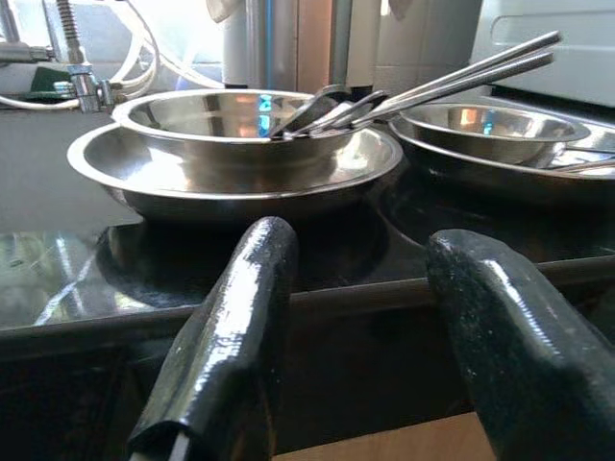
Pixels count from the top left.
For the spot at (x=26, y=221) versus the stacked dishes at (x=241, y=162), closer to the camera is the stacked dishes at (x=241, y=162).
